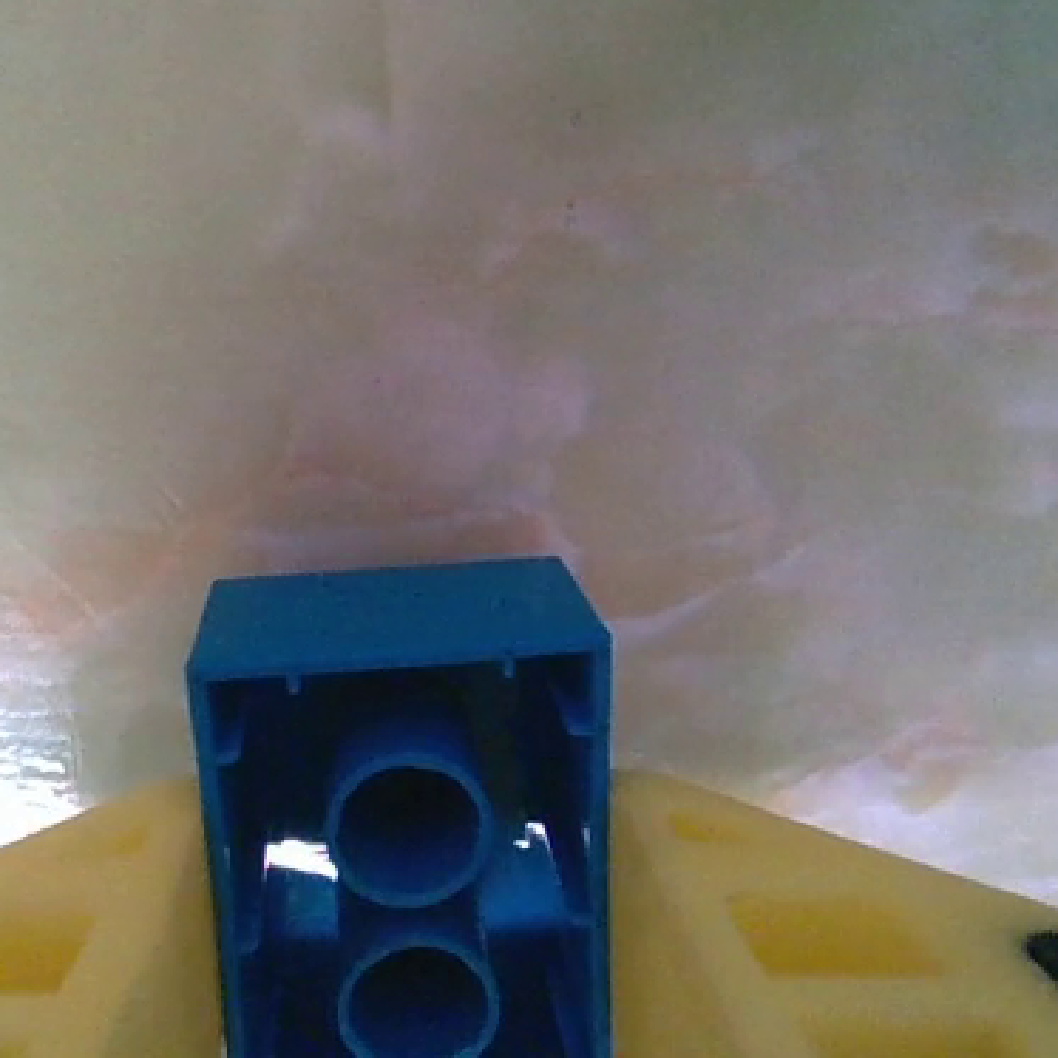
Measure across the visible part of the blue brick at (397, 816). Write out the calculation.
True size ≈ 3.0 cm
Opposite edges: (205, 816), (605, 816)
Size in the image = 605 − 205 = 400 px
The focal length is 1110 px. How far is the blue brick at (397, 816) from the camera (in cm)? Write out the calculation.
Distance from the camera = focal length × true size ÷ size in the image = 1110 × 3.0 ÷ 400 = 8.3 cm
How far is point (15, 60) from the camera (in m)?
0.095
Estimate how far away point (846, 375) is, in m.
0.103
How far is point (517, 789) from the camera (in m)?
0.093
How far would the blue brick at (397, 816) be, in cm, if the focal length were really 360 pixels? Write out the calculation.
Distance from the camera = focal length × true size ÷ size in the image = 360 × 3.0 ÷ 400 = 2.7 cm
